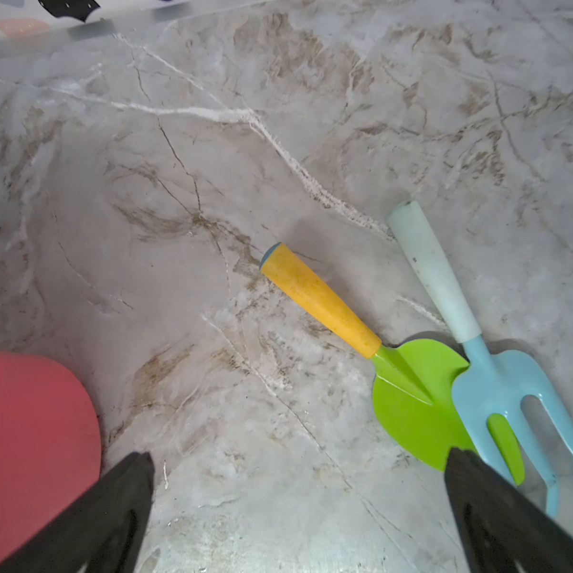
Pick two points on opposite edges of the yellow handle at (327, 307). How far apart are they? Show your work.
Real size ≈ 10.0 cm
Edge pixels: (267, 253), (376, 351)
Size in pixels = sqrt((376 - 267)^2 + (351 - 253)^2) = 147 px
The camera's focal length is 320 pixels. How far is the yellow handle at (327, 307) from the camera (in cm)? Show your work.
Depth = focal length * real size / size in pixels = 320 * 10.0 / 147 = 21.8 cm
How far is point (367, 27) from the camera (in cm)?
28.5
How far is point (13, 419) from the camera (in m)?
0.194
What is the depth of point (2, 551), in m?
0.168
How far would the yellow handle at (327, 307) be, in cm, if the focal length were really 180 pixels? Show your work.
Depth = focal length * real size / size in pixels = 180 * 10.0 / 147 = 12.2 cm
